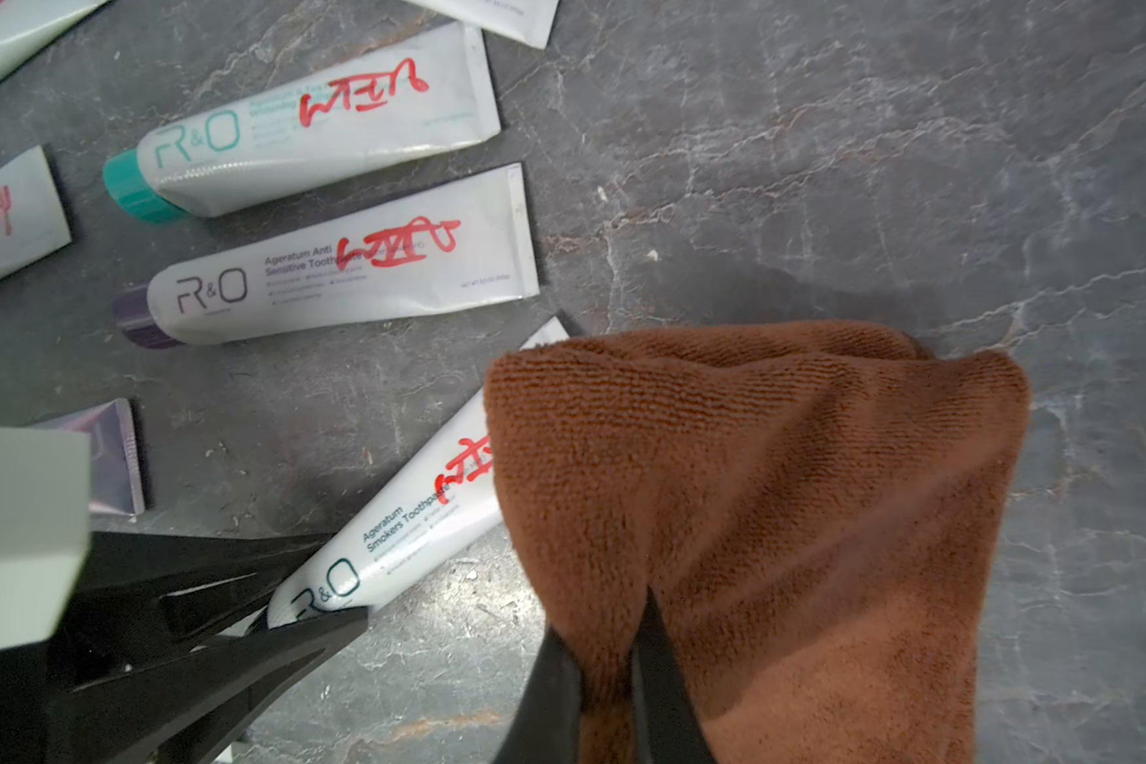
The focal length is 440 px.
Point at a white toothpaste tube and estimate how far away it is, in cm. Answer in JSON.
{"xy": [400, 105], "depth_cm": 17.1}
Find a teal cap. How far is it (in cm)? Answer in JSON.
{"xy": [129, 187], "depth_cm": 17.9}
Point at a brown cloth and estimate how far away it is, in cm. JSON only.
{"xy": [822, 623], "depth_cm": 14.4}
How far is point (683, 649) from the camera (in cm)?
10.8
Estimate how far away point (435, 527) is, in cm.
16.5
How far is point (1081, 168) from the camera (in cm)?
14.2
